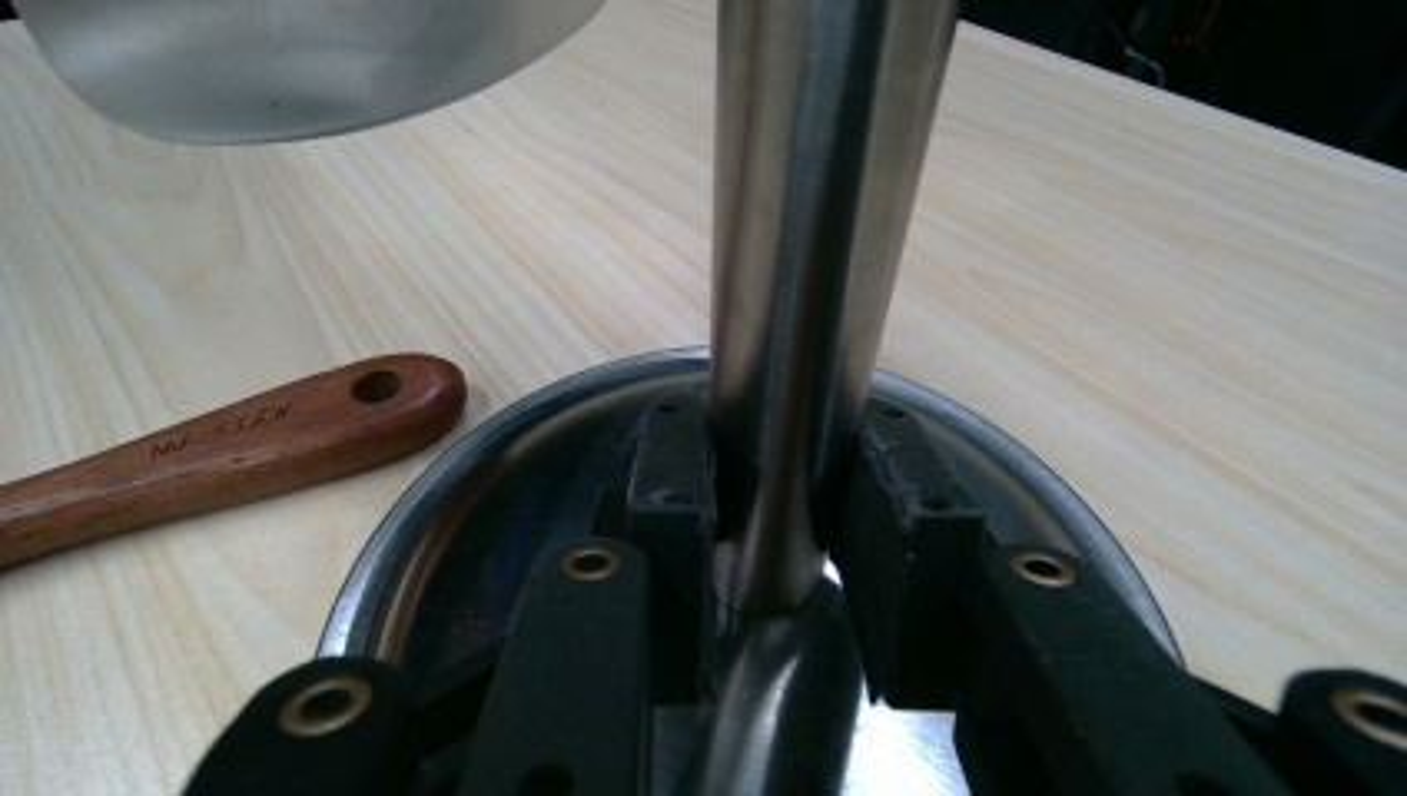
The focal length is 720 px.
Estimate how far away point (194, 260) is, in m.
0.203
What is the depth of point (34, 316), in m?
0.185
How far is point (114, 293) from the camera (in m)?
0.192
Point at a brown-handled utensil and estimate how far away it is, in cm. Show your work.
Position in the image: (363, 412)
Endpoints: (215, 413), (240, 503)
Apparent size = √((240 − 215)² + (503 − 413)²) = 93 px
True size ≈ 1.9 cm
Distance from the camera = focal length × true size / apparent size = 720 × 1.9 / 93 = 14.7 cm
